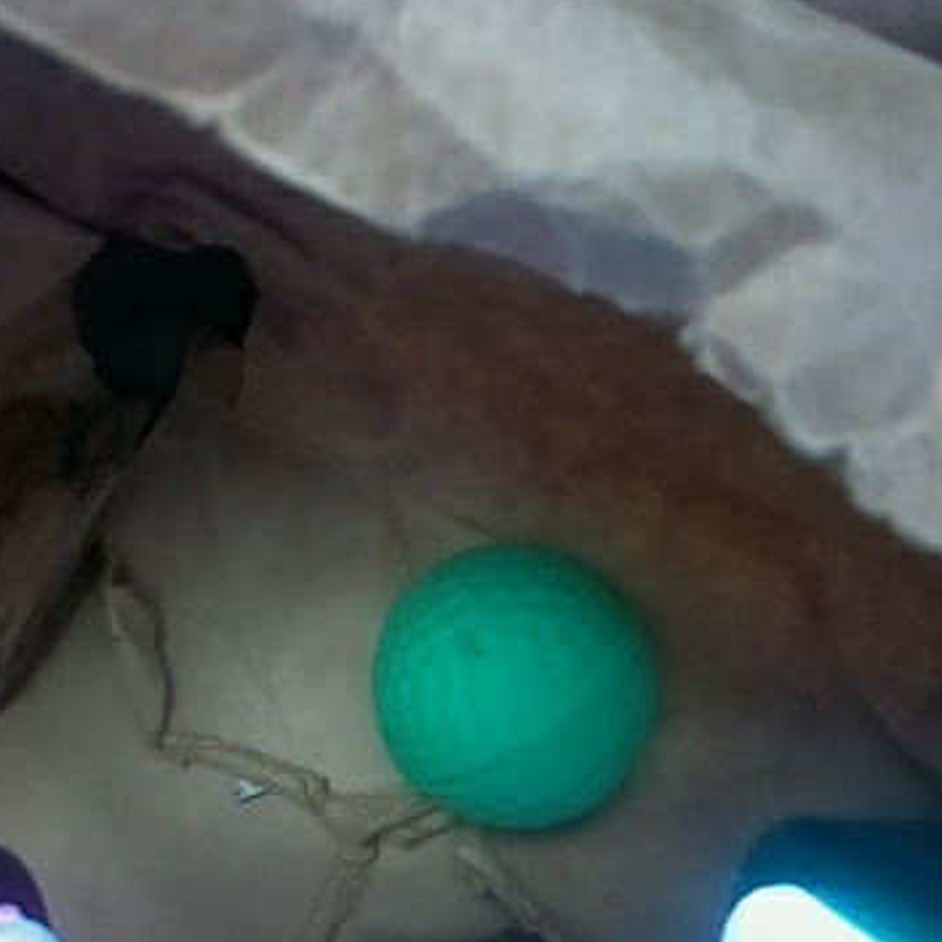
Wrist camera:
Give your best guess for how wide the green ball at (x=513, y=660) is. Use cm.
4.0 cm.
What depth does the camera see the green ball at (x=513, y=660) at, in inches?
4.7 in.
